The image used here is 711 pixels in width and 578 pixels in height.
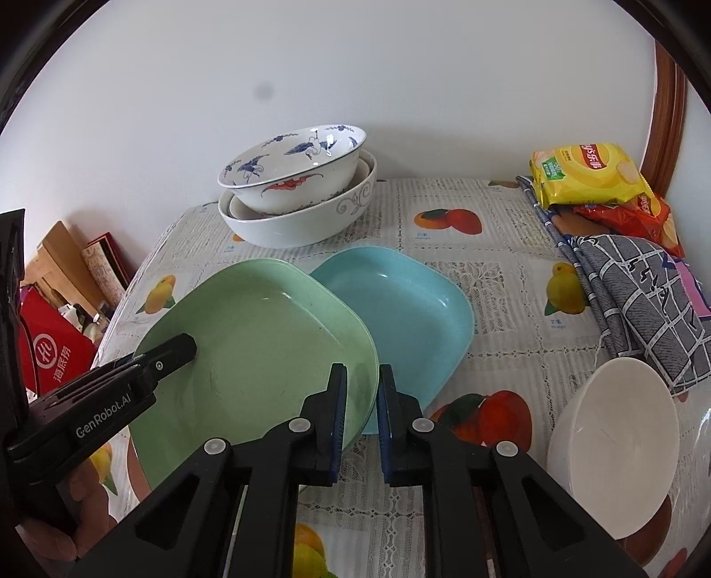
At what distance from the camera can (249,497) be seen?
1.87 inches

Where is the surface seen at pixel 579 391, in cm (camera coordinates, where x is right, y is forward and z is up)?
(13.2, 12.0, -5.3)

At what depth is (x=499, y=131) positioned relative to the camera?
323mm

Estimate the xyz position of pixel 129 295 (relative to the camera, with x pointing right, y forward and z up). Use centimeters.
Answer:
(-36.5, 31.7, 1.2)

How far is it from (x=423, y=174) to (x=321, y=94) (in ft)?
0.670

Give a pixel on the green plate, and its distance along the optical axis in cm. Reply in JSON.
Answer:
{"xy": [258, 351], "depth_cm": 16.9}

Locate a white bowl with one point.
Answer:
(618, 449)

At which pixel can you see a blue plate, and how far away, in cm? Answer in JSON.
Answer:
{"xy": [400, 307], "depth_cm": 23.4}

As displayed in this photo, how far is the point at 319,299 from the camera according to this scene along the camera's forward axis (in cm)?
16.2

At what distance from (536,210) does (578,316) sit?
0.587ft

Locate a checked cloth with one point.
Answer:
[645, 294]

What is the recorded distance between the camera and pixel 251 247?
12.90 inches

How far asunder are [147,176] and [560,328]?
705mm

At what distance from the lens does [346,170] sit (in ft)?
0.854

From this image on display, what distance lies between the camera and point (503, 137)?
32.8 cm

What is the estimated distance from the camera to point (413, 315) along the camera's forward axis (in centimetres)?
22.8

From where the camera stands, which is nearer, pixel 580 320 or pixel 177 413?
pixel 177 413

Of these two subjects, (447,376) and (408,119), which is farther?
(408,119)

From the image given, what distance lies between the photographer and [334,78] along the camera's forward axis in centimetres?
28.9

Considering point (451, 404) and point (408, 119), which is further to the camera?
point (408, 119)

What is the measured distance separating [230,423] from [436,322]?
0.172 metres
